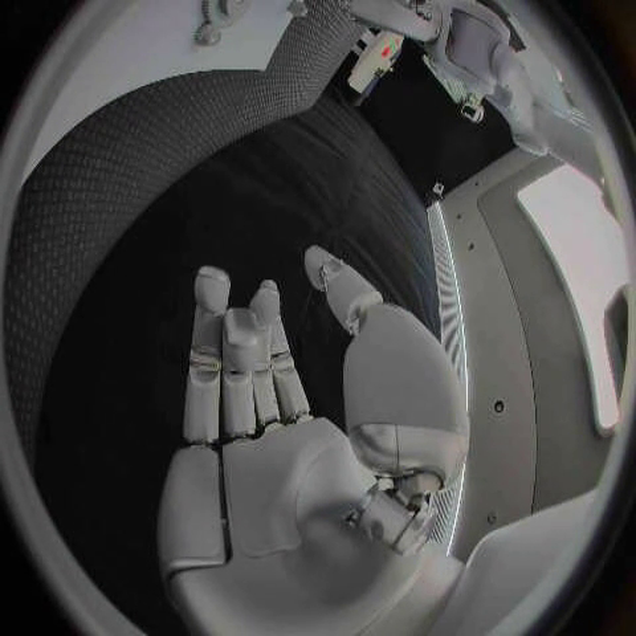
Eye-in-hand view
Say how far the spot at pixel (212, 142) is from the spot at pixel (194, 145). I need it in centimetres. 4.7cm
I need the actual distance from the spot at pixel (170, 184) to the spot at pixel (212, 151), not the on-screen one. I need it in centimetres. I'd say 9.6cm.
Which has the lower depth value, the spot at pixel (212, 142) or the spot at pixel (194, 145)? The spot at pixel (194, 145), by the look of it.
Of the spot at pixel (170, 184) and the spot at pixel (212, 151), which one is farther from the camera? It's the spot at pixel (212, 151).
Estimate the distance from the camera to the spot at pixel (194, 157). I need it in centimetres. I'd say 19.8cm.
